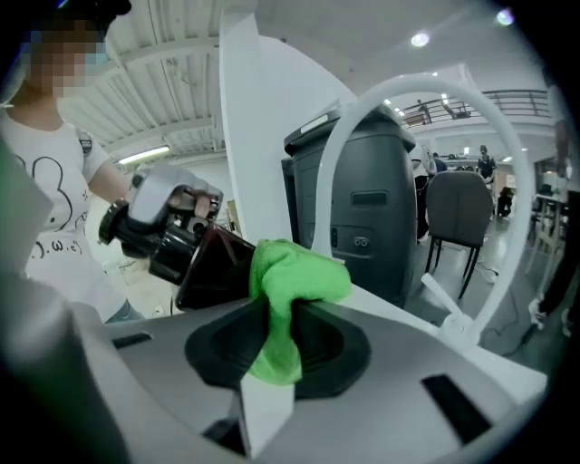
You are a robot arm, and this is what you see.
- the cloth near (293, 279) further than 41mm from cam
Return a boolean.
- true
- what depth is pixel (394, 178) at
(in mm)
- The camera is 357mm from pixel (394, 178).
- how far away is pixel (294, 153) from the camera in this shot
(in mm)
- I'd say 640mm.
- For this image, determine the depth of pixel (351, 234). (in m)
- 0.505m from the camera.
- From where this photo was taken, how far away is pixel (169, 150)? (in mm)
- About 2418mm.
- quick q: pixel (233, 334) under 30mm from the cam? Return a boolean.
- false
